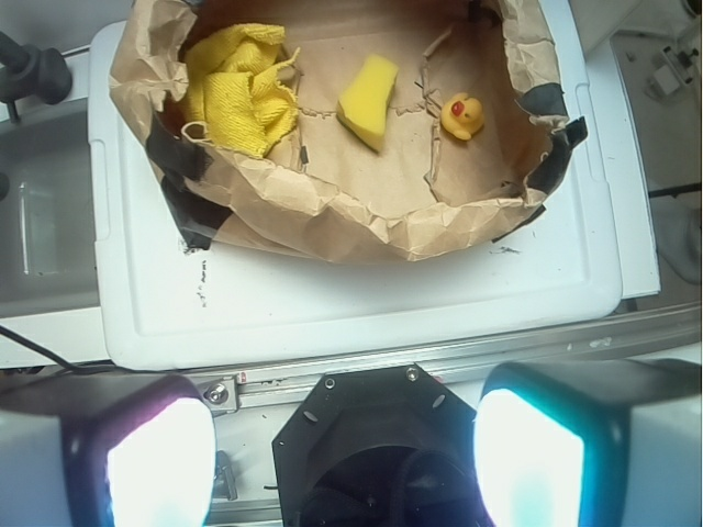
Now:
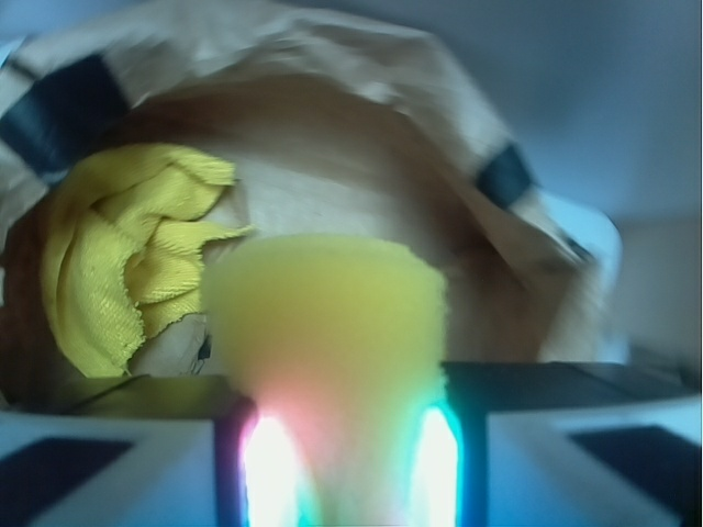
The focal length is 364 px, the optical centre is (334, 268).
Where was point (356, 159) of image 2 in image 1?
[351, 0]
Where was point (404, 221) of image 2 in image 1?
[400, 29]
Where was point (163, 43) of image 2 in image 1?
out of view
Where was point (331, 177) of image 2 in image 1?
[340, 20]
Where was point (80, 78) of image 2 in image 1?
out of view
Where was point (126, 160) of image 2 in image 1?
[219, 44]
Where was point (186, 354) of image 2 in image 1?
[292, 162]
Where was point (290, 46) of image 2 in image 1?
out of view
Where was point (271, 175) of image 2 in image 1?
[303, 32]
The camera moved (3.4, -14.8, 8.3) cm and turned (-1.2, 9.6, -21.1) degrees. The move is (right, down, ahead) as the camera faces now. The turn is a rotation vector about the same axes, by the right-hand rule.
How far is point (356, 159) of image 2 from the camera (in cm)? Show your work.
In image 1: (351, 0)
Lens distortion: too large to triangulate
Depth ≈ 19.0 cm
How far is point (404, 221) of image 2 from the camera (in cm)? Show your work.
In image 1: (400, 29)
Lens distortion: too large to triangulate
Depth ≈ 20.5 cm
